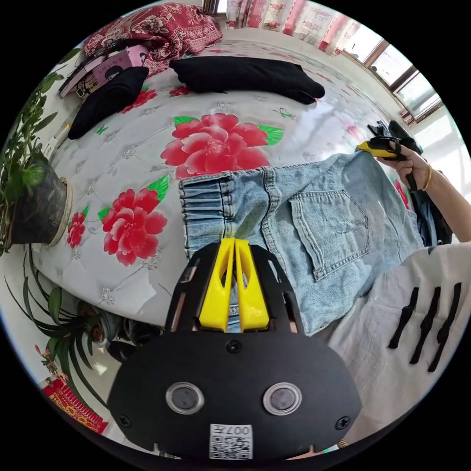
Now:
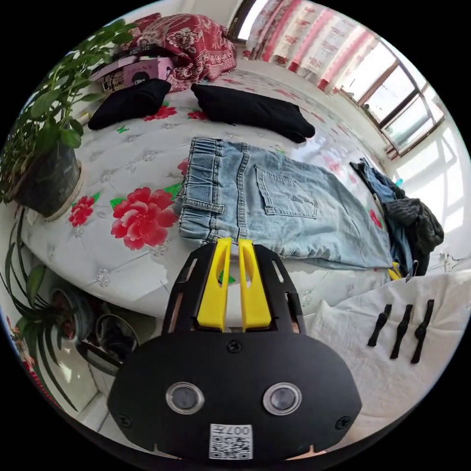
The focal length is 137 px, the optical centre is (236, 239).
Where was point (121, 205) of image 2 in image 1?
[108, 216]
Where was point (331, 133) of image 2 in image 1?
[342, 93]
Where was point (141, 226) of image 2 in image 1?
[130, 238]
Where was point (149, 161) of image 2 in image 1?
[130, 157]
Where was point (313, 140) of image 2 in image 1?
[323, 100]
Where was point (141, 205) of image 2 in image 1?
[127, 212]
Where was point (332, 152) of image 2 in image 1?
[347, 114]
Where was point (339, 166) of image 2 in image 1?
[356, 128]
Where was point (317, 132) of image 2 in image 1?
[327, 92]
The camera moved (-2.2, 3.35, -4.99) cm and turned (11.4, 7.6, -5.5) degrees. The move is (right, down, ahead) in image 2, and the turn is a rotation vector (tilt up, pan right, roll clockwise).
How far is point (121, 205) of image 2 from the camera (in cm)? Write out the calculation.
In image 1: (108, 216)
Lens distortion: too large to triangulate
Depth ≈ 19.7 cm
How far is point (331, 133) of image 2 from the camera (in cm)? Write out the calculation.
In image 1: (342, 93)
Lens distortion: too large to triangulate
Depth ≈ 68.1 cm
